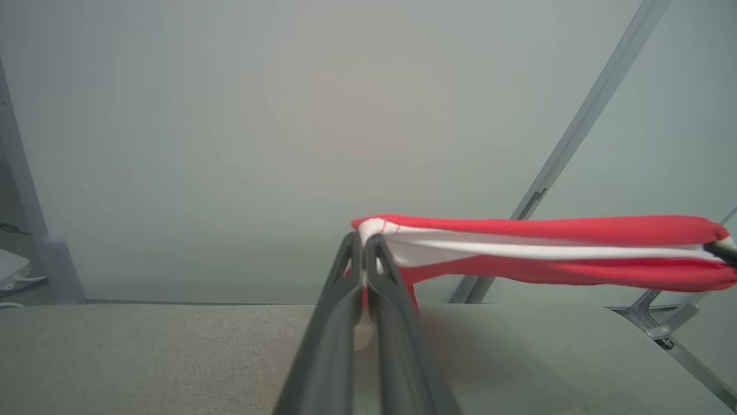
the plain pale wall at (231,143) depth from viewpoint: 42.9 cm
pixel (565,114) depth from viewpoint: 50.3 cm
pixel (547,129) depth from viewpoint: 51.2 cm
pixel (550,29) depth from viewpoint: 41.7 cm
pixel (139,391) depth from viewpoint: 22.4 cm
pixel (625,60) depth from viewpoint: 46.4 cm
